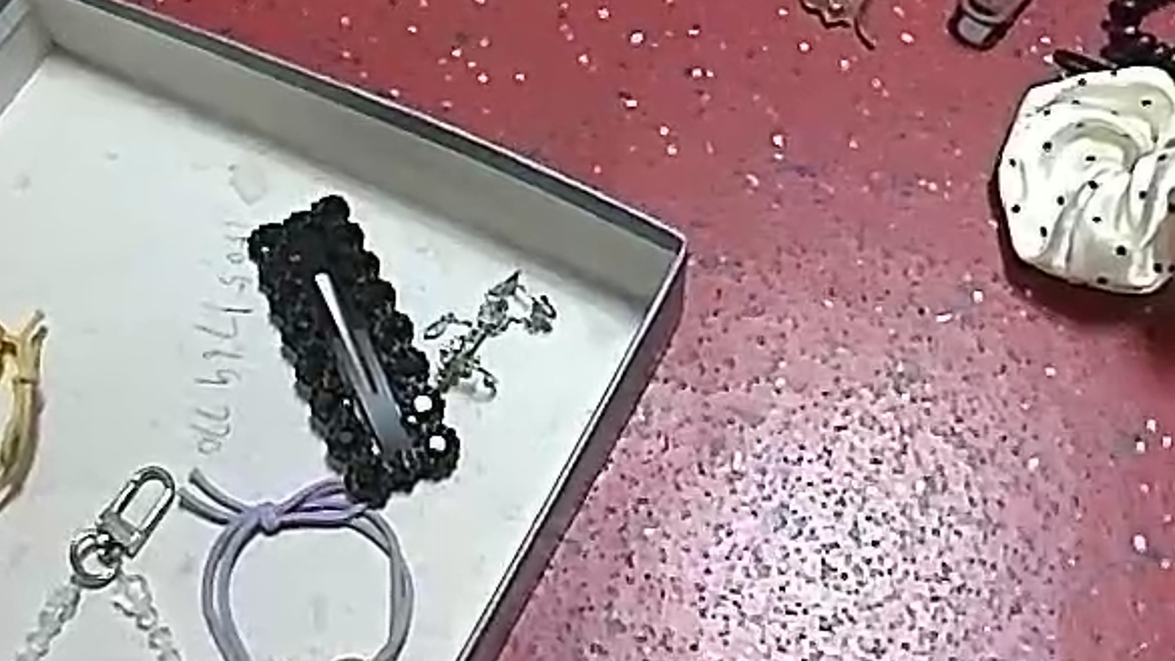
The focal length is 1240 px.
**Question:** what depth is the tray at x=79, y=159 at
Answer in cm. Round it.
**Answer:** about 33 centimetres

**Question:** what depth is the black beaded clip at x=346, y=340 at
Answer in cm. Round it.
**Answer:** about 29 centimetres

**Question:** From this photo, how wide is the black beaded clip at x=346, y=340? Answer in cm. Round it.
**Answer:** about 3 centimetres

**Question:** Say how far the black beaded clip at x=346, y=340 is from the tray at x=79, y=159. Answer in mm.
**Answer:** about 104 millimetres

